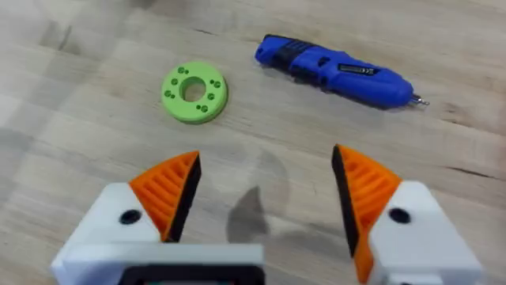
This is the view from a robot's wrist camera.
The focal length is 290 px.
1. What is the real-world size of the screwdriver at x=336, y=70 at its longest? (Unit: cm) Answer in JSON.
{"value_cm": 24.0}
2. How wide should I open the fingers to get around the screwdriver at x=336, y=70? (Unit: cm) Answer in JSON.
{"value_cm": 5.1}
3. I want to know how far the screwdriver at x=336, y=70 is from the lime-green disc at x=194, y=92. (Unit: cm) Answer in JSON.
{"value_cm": 19.7}
